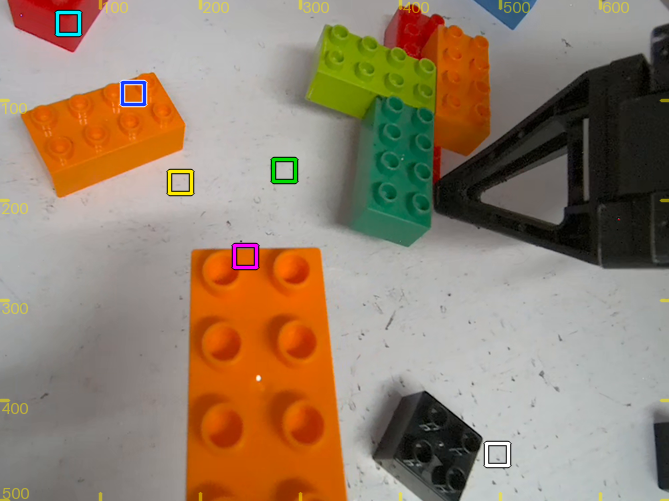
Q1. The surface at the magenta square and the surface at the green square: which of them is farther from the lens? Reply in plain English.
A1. Looks like the surface at the green square.

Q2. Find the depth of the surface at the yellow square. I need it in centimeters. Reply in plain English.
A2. About 21.3 cm from the camera.

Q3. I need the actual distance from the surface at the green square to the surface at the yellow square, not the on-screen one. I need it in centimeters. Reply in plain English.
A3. Straight line: 5.5 cm.

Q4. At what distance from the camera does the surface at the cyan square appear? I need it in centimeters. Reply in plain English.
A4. Roughly 20.5 cm.

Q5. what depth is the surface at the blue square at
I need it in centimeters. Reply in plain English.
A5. 20.0 cm, roughly.

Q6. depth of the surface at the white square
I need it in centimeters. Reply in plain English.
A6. Looks like 22.3 cm.

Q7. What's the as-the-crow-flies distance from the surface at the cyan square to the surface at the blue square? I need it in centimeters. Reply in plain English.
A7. I get 5.0 cm.

